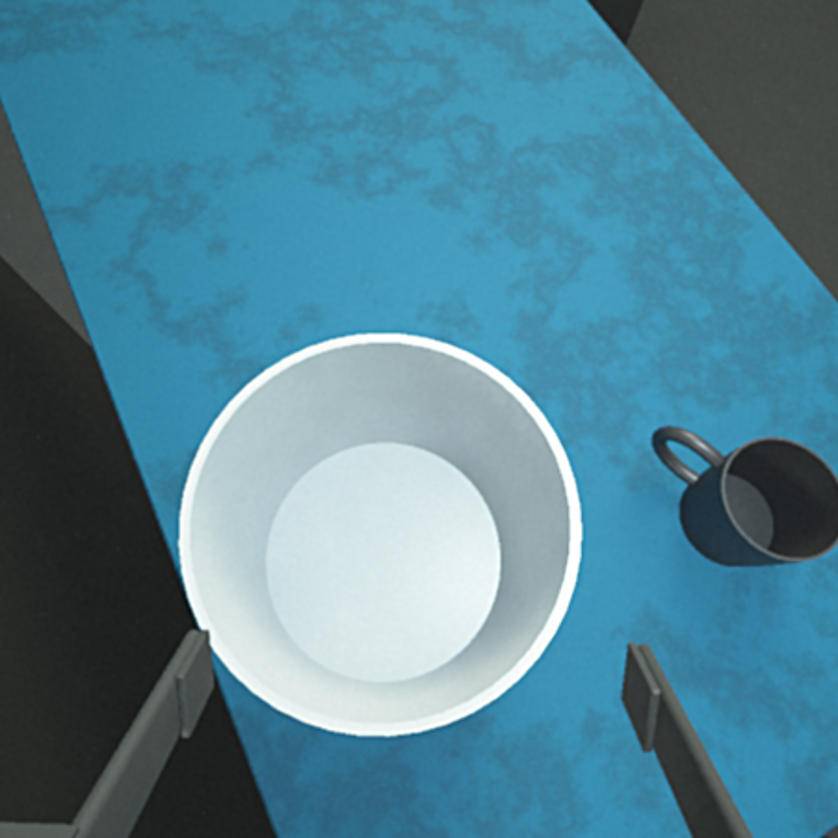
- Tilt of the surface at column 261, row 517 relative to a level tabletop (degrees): 84°
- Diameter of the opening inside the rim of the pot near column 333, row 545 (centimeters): 17cm
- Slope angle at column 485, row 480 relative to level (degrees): 84°
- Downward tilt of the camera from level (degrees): 70°
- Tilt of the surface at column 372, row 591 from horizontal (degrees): 0°
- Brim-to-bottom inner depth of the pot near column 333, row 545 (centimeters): 15cm
